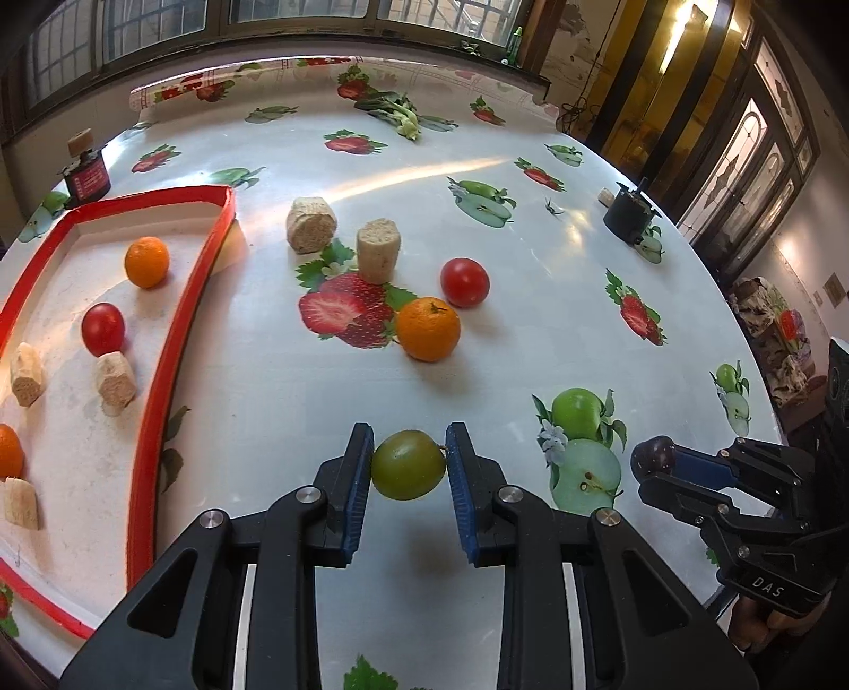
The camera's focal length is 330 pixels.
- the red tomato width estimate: 32 mm
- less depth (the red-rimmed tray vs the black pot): The red-rimmed tray
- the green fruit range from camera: 109 mm
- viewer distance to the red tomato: 197 mm
